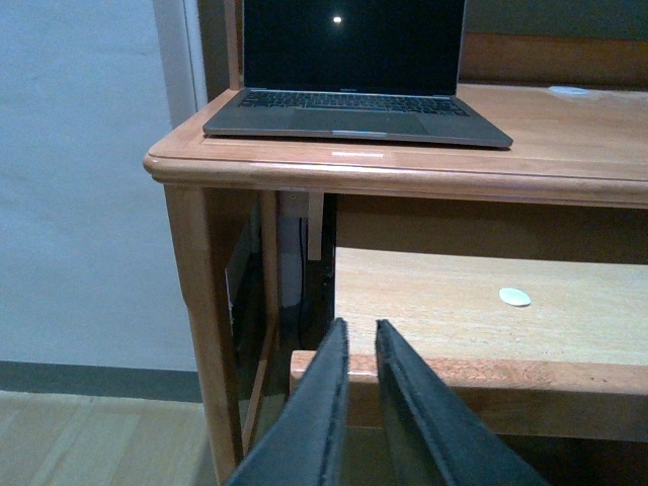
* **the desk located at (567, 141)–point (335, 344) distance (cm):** 45
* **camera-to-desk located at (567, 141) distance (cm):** 43
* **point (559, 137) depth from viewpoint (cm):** 44
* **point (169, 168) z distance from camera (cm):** 34
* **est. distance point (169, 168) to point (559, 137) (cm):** 41
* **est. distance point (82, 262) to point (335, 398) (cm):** 83
